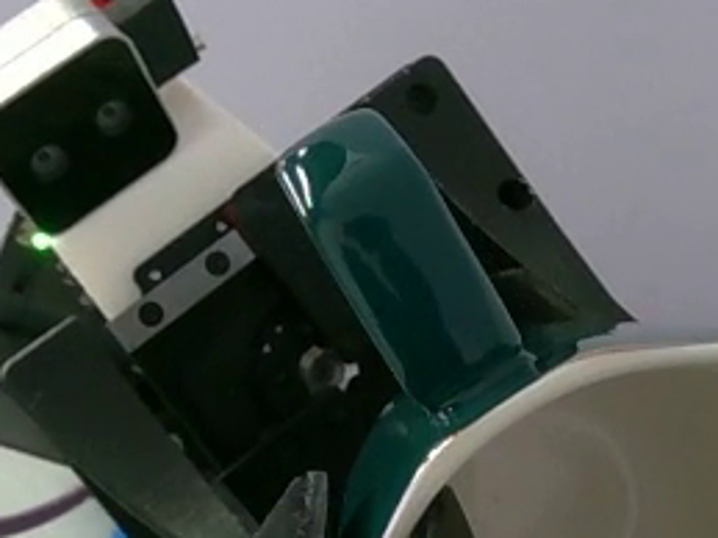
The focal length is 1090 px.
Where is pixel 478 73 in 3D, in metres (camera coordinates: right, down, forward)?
(0.076, -0.123, 0.702)

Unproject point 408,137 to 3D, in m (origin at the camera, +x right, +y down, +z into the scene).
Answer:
(0.012, -0.030, 0.257)

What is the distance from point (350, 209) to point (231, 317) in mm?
120

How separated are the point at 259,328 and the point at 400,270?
0.12 m

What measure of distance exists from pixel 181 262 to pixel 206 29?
0.48m

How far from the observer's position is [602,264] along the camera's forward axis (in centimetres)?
76.5

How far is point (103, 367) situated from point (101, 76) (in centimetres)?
6.4

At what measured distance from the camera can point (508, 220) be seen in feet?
0.81

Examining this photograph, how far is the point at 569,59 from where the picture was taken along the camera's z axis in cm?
68.5

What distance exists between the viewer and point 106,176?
26.4cm

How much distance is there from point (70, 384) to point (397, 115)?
0.315 ft

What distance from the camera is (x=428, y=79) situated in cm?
26.1

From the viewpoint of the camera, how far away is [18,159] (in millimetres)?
250

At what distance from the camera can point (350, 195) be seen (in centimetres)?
14.3

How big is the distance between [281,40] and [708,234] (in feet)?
1.03

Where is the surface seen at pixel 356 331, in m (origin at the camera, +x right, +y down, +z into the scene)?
(0.000, 0.015, 0.256)

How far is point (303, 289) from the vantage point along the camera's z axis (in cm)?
25.7

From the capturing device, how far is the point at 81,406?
0.780 ft
